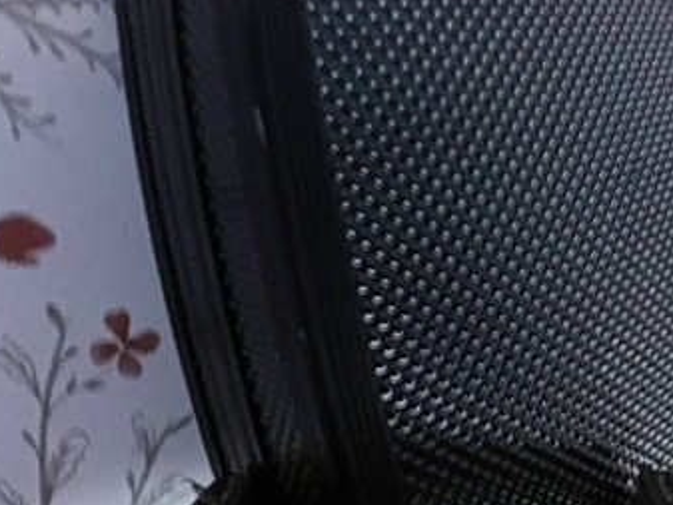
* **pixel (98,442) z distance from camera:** 117 millimeters
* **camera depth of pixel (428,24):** 83 millimeters
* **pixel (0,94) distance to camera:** 109 millimeters
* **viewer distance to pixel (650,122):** 101 millimeters
